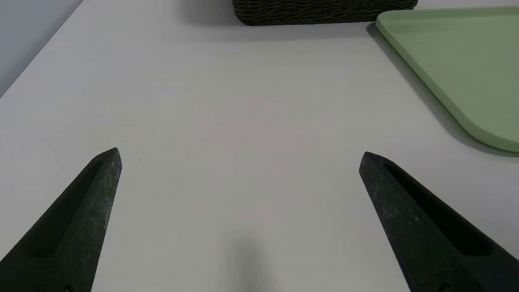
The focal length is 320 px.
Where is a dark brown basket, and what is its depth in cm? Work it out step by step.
Location: (267, 5)
Edge pixels: (233, 5), (414, 5)
Apparent size = 414 − 233 = 181 px
True size ≈ 23.6 cm
Distance = focal length × true size ÷ apparent size = 320 × 23.6 ÷ 181 = 41.7 cm
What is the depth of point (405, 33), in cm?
39.4
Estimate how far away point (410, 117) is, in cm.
28.2
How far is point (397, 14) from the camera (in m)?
0.413
